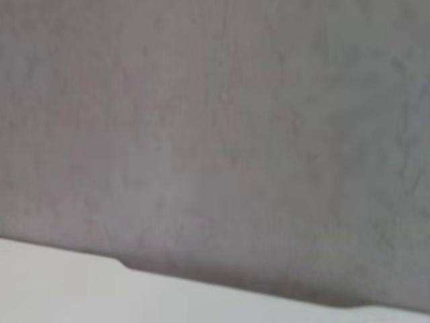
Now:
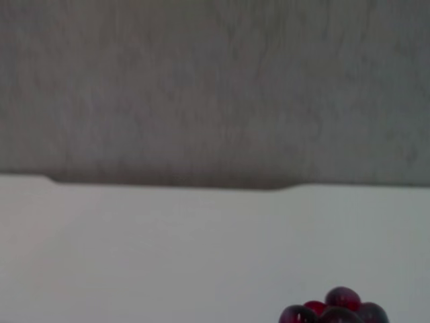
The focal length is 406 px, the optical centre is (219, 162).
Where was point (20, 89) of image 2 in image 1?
[112, 179]
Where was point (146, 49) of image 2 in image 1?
[231, 159]
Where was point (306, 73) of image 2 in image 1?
[383, 199]
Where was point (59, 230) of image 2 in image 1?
[130, 322]
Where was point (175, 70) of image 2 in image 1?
[254, 181]
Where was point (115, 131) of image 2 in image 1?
[190, 227]
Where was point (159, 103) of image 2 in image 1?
[235, 208]
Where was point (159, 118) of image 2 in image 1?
[233, 221]
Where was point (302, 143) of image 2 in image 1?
[373, 265]
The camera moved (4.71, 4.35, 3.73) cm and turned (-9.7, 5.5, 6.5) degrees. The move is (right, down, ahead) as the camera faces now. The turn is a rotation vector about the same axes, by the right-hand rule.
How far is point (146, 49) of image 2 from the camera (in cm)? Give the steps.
Same point in image 1: (231, 159)
Lens distortion: small
Corrected for the turn = (231, 159) rotated by (9.7, -5.5, -6.5) degrees = (187, 90)
Shift in x = 187 - 146 = 41 px
Pixels from centre = 187 - 219 = -32 px
Depth = (focal length * move right - pixels from centre * move ahead) / shift = (406 * 4.71 - (-32) * 3.73) / 41 = (1912.26 - (-119.36)) / 41 = 2031.62 / 41 = 49.6 cm
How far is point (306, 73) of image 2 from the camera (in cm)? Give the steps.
Same point in image 1: (383, 199)
Lens distortion: small
Corrected for the turn = (383, 199) rotated by (9.7, -5.5, -6.5) degrees = (339, 114)
Shift in y = 114 - 73 = 41 px
Pixels from centre = 114 - 162 = -48 px
Depth = (focal length * move down - pixels from centre * move ahead) / shift = (406 * 4.35 - (-48) * 3.73) / 41 = (1766.1 - (-179.04)) / 41 = 1945.14 / 41 = 47.4 cm
